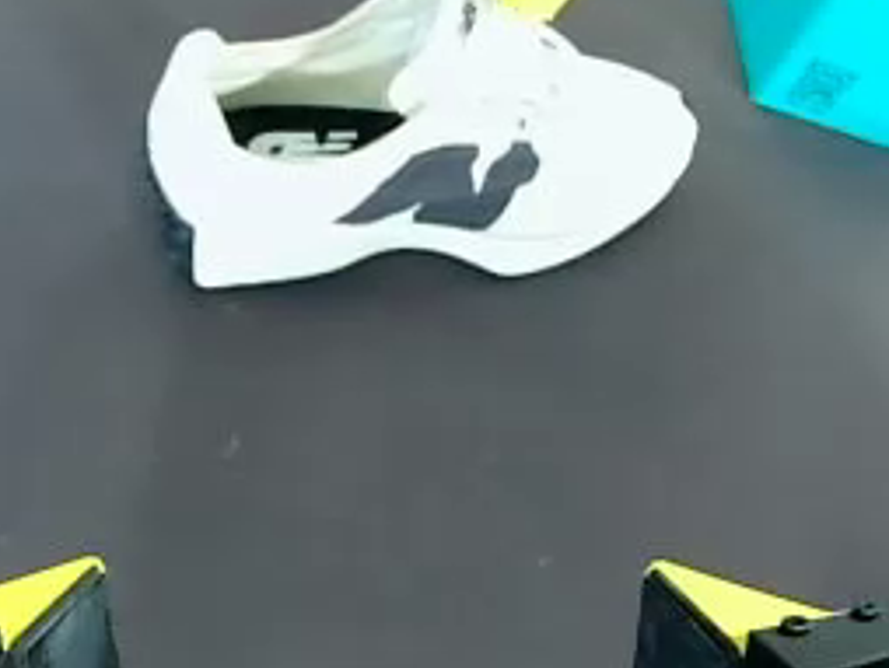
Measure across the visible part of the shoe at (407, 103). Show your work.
Real size: about 13.4 cm
Endpoints: (370, 1), (464, 261)
Size in pixels = sqrt((464 - 370)^2 + (261 - 1)^2) = 276 px
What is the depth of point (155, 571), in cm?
30.4
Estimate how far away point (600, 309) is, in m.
0.379
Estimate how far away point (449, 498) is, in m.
0.331
